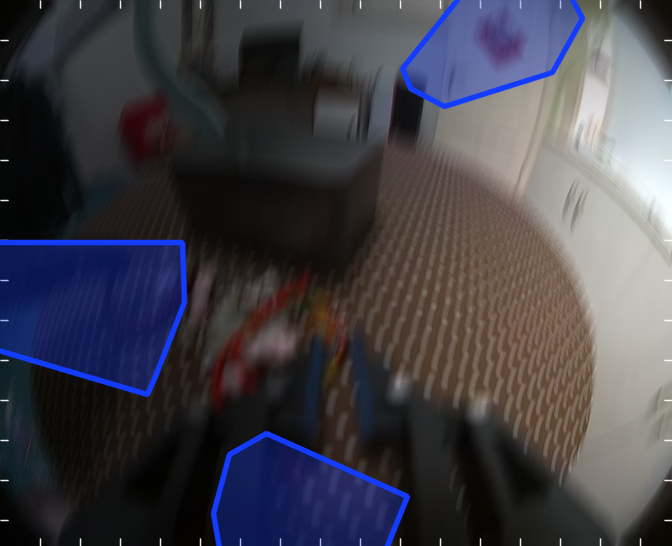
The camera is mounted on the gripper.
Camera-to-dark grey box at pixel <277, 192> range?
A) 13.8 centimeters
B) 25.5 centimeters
A
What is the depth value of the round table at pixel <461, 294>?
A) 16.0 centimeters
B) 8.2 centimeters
A
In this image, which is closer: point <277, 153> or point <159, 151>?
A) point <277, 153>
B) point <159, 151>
A
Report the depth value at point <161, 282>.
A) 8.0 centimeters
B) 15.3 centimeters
B
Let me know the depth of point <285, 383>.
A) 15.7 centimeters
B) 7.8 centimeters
B
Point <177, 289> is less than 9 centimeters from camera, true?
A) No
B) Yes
A
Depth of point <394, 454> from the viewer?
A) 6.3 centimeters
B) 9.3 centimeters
B
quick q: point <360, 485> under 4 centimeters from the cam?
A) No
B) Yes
A
